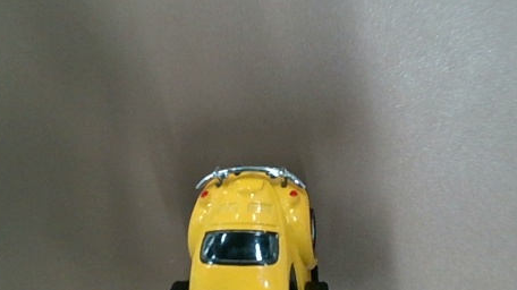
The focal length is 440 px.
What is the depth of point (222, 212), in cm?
14.7
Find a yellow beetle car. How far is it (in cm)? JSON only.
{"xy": [252, 233], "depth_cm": 14.4}
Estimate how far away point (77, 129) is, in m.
0.184
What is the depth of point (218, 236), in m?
0.144
